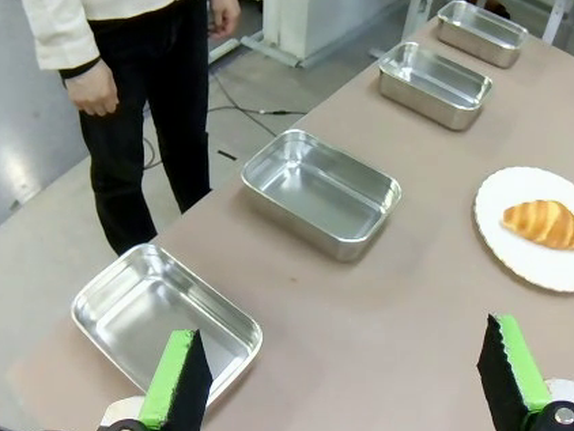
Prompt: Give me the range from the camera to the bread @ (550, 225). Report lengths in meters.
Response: Close to 0.60 metres.

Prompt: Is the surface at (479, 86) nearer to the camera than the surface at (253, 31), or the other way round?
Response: The surface at (479, 86) is closer.

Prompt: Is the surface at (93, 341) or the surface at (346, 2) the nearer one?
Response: The surface at (93, 341), I think.

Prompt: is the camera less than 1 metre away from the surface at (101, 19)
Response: Yep

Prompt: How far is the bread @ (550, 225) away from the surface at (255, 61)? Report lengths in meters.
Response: Best guess: 2.06 metres.

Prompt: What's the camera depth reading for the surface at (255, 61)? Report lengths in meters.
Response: The camera is 2.43 metres from the surface at (255, 61).

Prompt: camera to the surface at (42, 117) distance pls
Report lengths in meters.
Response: About 2.11 metres.

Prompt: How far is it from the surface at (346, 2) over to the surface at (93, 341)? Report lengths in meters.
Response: Estimated: 2.32 metres.

